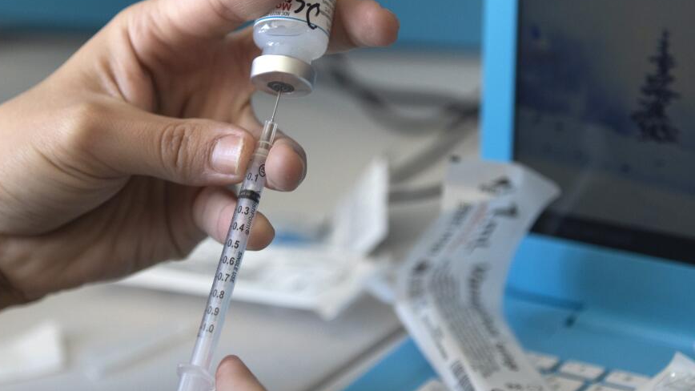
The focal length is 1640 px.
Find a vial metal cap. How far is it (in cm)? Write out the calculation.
Location: (282, 74)
Endpoints: (251, 69), (314, 81)
Apparent size = √((314 − 251)² + (81 − 69)²) = 64 px
Actual size ≈ 2.0 cm
Distance = focal length × actual size ÷ apparent size = 1640 × 2.0 ÷ 64 = 51.2 cm
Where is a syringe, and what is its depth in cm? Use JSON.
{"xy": [226, 276], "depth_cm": 53.1}
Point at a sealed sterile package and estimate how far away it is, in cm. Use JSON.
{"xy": [476, 315], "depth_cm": 60.7}
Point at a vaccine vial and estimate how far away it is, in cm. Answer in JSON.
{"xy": [295, 35], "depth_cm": 51.3}
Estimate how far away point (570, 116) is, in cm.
61.8
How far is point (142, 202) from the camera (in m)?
0.61
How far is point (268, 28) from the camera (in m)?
0.52
